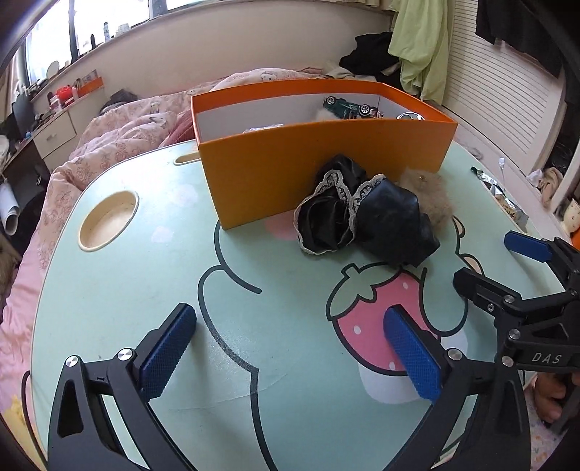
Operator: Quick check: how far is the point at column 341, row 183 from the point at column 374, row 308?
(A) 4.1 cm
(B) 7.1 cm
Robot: B
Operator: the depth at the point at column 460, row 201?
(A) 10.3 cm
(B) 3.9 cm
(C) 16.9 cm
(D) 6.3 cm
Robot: C
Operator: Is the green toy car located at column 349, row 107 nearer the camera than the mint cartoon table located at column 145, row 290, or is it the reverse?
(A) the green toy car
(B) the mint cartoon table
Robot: B
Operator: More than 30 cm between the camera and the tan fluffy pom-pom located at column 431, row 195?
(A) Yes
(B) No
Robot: B
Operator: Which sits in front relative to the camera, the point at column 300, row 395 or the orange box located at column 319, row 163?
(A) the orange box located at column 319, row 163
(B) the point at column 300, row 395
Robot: B
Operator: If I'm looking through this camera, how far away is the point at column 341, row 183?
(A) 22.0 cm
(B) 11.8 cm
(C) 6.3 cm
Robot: B
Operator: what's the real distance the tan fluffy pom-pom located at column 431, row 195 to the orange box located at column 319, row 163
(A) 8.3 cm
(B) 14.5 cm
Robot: A
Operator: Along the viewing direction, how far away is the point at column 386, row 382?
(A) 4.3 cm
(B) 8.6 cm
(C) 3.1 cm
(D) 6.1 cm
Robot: B
